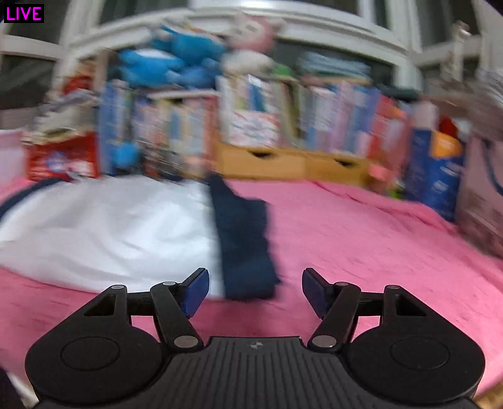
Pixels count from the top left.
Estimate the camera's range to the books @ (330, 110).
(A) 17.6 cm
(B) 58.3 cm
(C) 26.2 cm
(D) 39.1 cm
(B)
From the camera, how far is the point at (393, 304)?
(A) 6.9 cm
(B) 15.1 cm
(A)
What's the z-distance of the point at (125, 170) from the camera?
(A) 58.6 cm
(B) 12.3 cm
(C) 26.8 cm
(A)
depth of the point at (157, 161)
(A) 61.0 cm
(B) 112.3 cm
(A)
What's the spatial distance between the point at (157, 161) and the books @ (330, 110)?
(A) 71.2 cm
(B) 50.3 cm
(B)
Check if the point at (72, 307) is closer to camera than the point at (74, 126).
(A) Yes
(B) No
(A)
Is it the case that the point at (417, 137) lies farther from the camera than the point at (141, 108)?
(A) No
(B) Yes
(A)
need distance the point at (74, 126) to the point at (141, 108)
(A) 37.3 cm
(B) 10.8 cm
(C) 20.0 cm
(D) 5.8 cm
(C)
